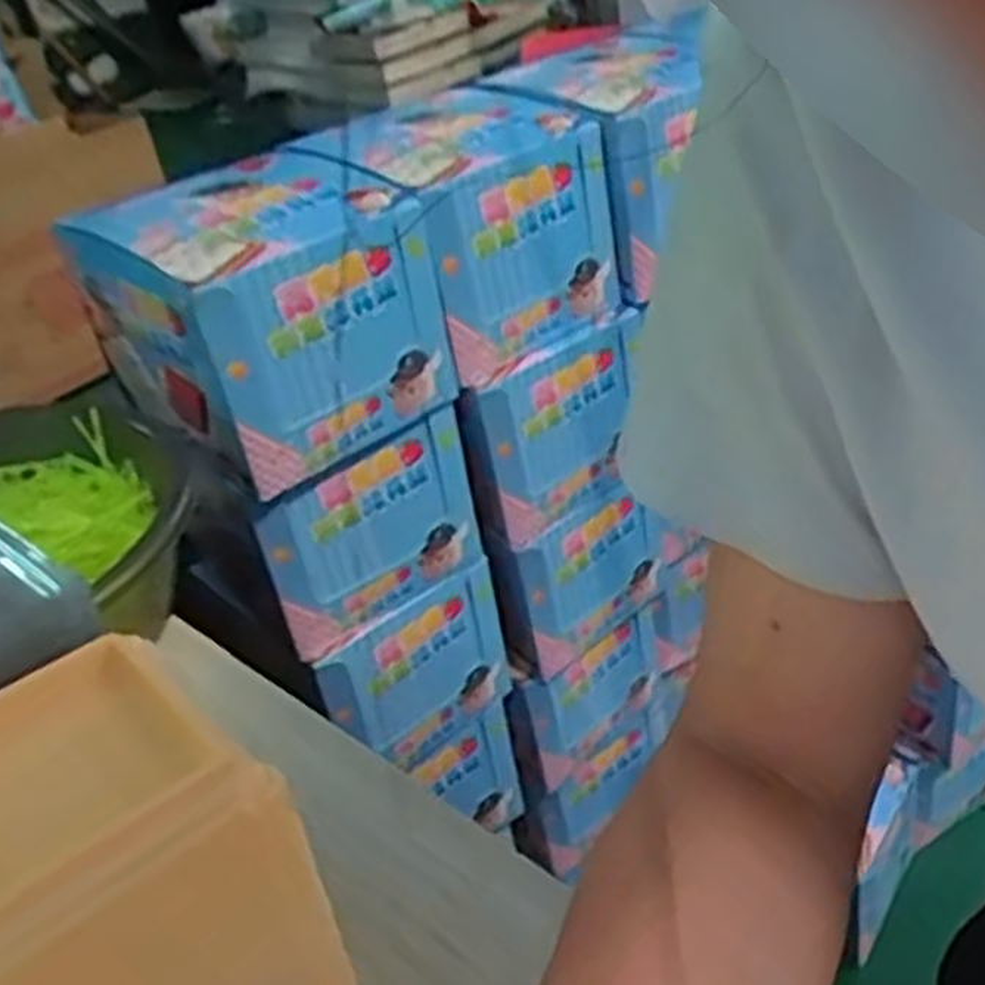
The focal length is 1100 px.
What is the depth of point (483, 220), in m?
0.672
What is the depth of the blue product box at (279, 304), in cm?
65.9
